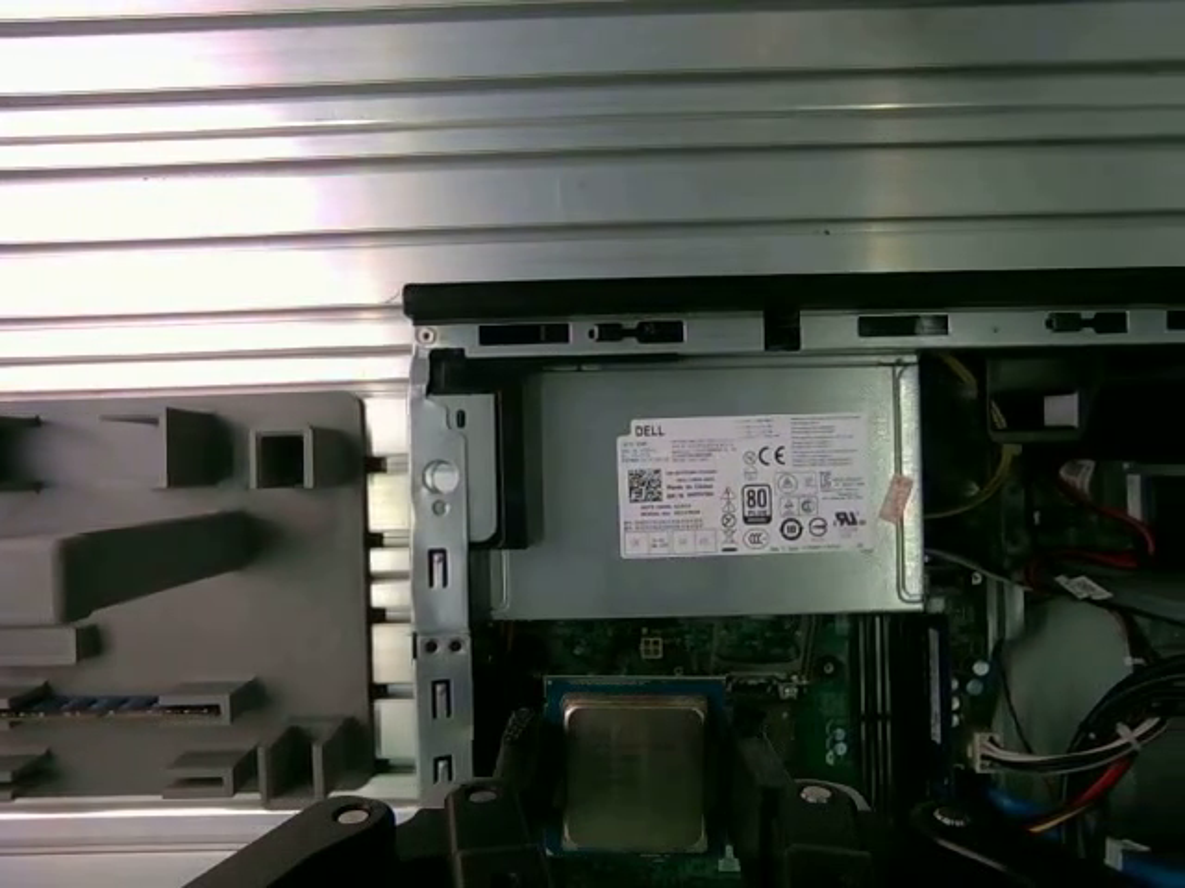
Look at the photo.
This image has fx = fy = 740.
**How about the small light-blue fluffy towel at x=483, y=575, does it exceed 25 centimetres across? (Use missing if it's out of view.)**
missing

**Where in the image can you see the grey power supply? (Use missing if it's out of view.)**
x=706, y=489

